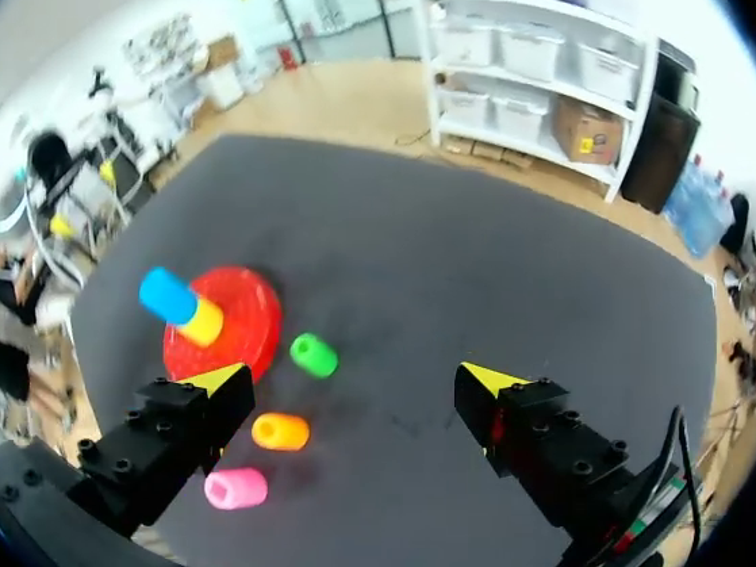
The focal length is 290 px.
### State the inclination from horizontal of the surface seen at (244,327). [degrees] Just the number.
3

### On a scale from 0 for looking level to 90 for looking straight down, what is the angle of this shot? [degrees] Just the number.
59

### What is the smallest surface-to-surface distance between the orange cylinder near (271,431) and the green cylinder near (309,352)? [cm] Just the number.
4.4

